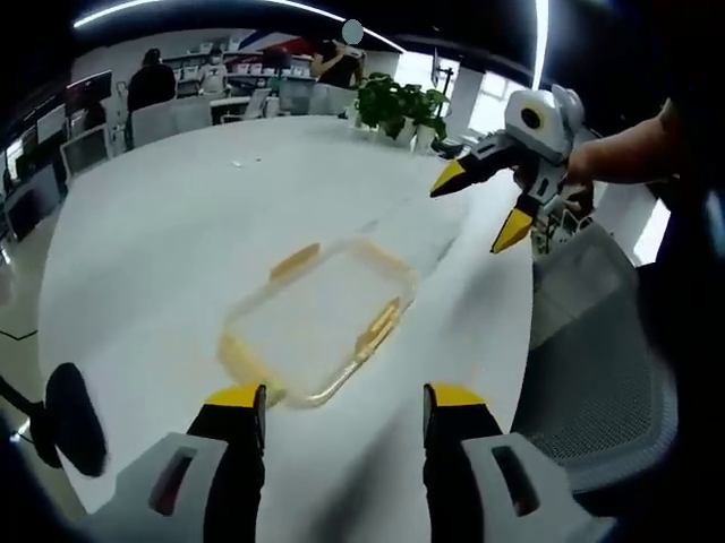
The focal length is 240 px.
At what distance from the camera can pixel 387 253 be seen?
29.2 centimetres

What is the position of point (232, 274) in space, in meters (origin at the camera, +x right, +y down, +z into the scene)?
(-0.123, 0.001, 0.220)

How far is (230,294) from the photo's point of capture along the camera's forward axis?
0.664ft

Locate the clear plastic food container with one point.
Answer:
(320,320)

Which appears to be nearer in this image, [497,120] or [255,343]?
[255,343]

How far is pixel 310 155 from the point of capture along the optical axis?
0.54 m

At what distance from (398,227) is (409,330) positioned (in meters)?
0.18

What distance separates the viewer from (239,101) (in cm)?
219.3

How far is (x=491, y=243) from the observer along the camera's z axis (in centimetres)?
38.7

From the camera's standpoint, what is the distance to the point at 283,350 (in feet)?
0.58

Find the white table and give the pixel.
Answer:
(147, 238)

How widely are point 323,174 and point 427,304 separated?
0.34 m

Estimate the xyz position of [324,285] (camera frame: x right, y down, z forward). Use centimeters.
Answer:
(-3.0, 1.2, 23.5)

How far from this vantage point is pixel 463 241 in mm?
365

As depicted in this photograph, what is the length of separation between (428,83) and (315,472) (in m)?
6.07

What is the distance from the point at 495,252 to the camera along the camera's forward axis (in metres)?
0.19

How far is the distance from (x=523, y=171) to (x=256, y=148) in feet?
1.95

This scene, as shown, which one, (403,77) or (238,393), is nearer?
(238,393)
